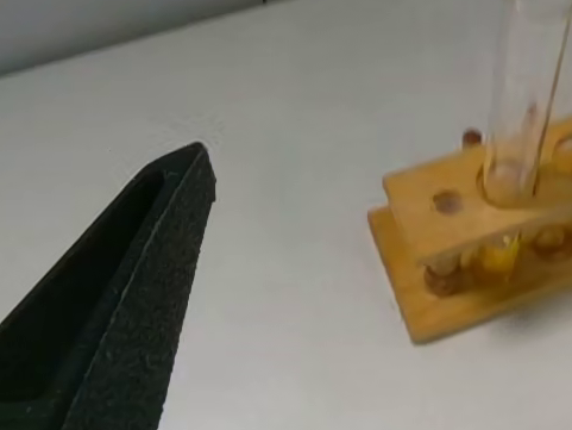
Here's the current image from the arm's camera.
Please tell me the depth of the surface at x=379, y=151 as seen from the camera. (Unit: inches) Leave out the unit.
15.5
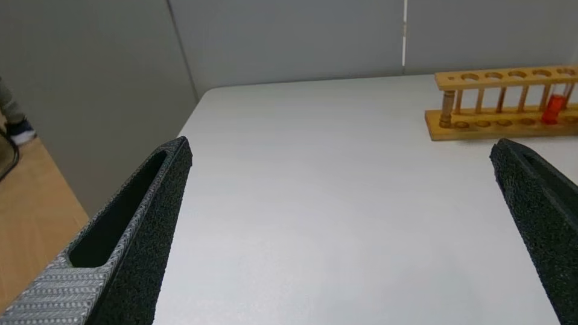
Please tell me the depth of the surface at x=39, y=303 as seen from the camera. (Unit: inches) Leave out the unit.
2.8
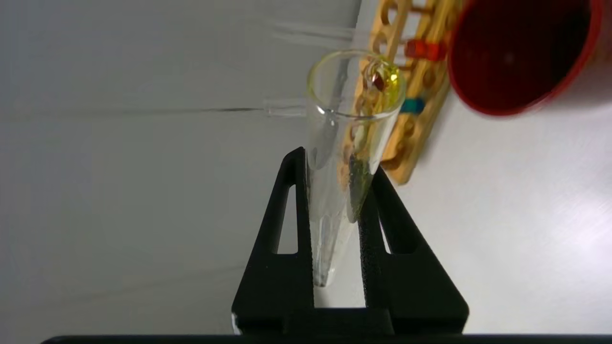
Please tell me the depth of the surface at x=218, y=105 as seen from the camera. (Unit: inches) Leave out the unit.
20.0
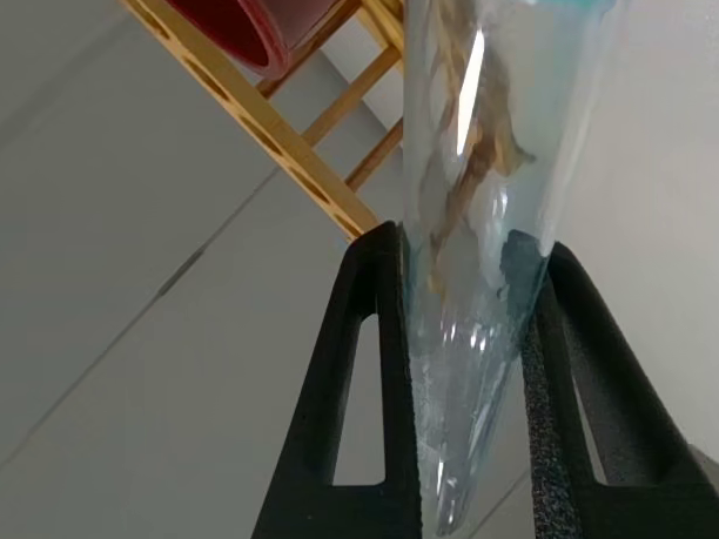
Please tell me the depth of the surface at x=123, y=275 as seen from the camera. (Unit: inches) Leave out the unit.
21.0
